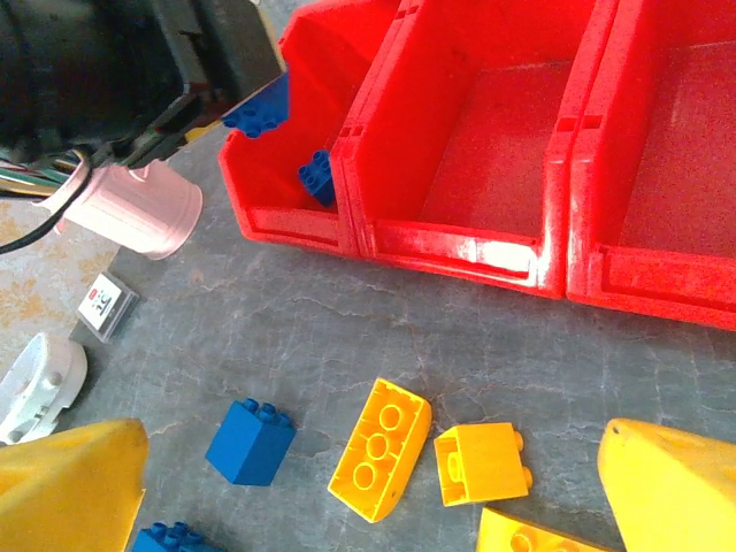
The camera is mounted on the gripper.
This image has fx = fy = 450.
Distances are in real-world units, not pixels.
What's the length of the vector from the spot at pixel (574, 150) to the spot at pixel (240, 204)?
approximately 0.236m
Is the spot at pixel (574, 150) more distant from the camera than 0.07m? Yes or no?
yes
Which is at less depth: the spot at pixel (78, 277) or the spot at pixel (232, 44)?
the spot at pixel (232, 44)
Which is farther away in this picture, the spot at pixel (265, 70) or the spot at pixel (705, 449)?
the spot at pixel (265, 70)
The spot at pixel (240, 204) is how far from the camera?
approximately 0.332m
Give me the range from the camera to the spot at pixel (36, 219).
approximately 0.509m
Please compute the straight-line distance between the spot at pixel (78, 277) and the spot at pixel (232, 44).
approximately 0.479m
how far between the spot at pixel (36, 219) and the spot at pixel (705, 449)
approximately 0.625m
